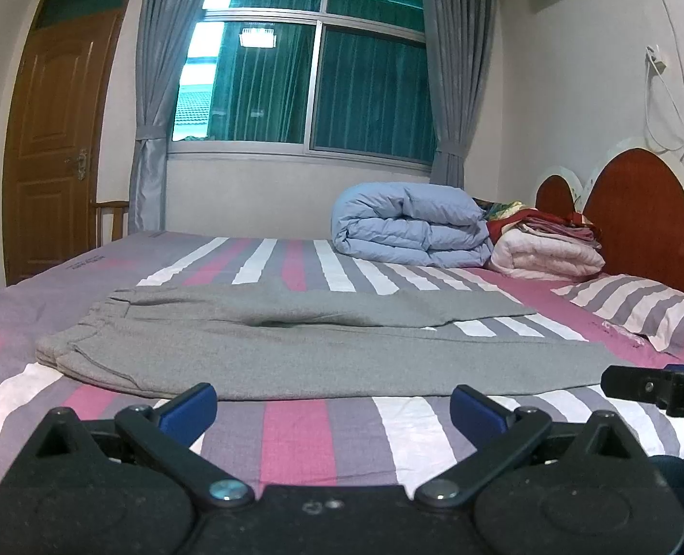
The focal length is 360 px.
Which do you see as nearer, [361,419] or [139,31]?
[361,419]

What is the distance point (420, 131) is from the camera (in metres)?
2.058

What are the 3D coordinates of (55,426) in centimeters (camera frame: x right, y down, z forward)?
(-7.5, 3.7, 6.4)

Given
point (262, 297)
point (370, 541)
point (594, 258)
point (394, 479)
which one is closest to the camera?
point (370, 541)

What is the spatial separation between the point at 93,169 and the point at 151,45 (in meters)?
0.779

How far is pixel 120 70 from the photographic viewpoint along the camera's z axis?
5.006 feet

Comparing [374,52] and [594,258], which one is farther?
[374,52]

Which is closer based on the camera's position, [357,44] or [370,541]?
[370,541]

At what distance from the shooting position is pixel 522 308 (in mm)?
730

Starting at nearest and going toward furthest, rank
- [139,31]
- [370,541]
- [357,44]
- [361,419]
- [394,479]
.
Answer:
[370,541] < [394,479] < [361,419] < [139,31] < [357,44]

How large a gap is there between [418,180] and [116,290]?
185.7cm

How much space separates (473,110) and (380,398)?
2123 mm

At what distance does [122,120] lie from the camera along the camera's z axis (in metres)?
1.604

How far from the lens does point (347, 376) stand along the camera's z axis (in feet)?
1.247

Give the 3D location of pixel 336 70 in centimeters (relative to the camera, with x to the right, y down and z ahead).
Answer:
(-2.7, -124.2, 189.0)

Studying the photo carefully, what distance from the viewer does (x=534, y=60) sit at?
5.346 ft

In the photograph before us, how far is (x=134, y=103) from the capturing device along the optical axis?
1594mm

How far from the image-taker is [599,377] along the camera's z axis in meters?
0.409

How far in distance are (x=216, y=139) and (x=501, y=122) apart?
1.798m

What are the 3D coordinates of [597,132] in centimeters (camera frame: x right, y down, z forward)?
(118.3, -69.9, 124.9)

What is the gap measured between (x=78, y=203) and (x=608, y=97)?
110.19 inches

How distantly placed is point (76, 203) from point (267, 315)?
1.882 m

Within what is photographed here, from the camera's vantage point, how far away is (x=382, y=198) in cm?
112.1
